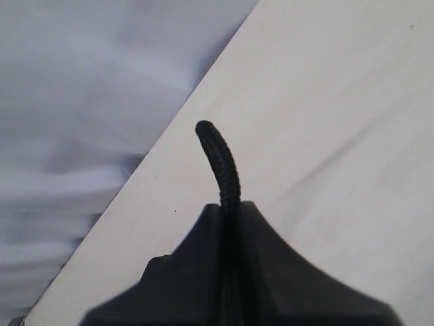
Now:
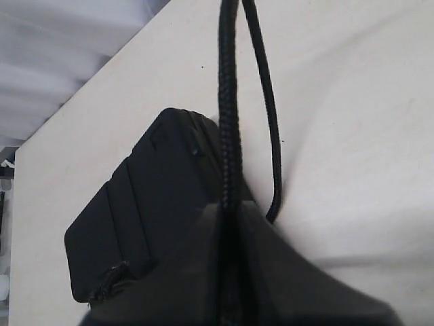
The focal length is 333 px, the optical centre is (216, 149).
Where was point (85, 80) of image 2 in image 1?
[81, 238]
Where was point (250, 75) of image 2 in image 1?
hidden
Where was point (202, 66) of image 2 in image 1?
[175, 210]
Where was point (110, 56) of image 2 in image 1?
[100, 213]
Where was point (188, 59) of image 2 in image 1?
[164, 205]
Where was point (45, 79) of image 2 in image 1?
[46, 247]
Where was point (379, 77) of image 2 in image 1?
[298, 201]
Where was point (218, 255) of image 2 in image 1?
on the gripper
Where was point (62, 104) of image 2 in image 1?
[63, 264]
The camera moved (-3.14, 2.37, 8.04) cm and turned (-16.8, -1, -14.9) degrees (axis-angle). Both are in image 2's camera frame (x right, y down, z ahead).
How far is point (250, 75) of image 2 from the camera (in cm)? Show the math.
In image 1: hidden, so can't triangulate
Depth by eye ≈ 29.9 cm
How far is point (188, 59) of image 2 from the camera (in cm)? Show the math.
In image 1: (164, 205)
Lens distortion: small
Corrected for the turn = (164, 205) rotated by (16.8, 1, 14.9) degrees = (170, 93)
Disparity in y = 93 − 59 = 34 px
Pixels from centre = 93 − 149 = -56 px
Depth = (focal length × move down − pixels from centre × move ahead) / disparity = (333 × 2.37 − (-56) × 8.04) / 34 = (789.21 − (-450.24)) / 34 = 1239.45 / 34 = 36.5 cm
